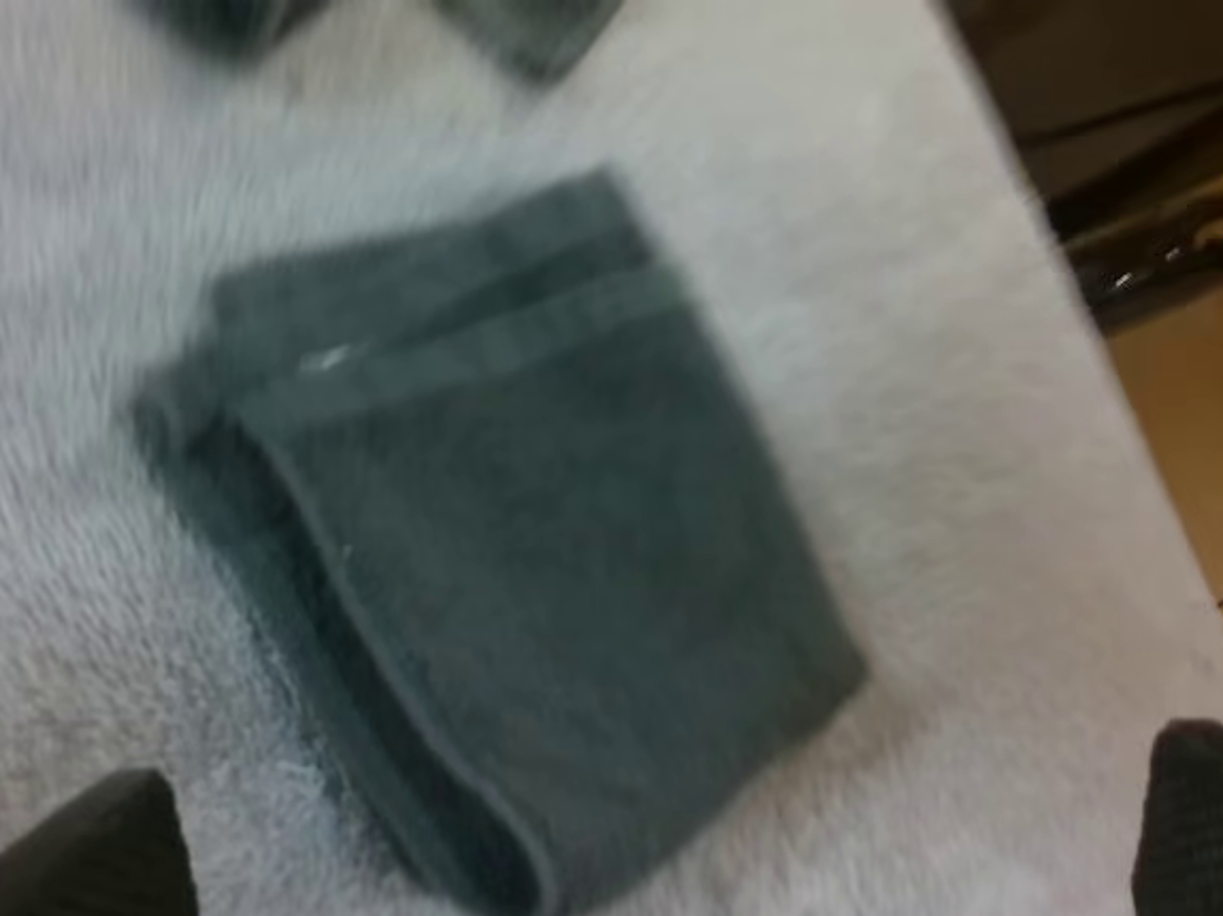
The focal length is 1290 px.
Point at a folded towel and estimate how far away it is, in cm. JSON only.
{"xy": [531, 597], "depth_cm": 29.9}
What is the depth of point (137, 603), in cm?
24.5
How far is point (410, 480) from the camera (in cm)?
28.9
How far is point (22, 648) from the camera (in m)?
0.229
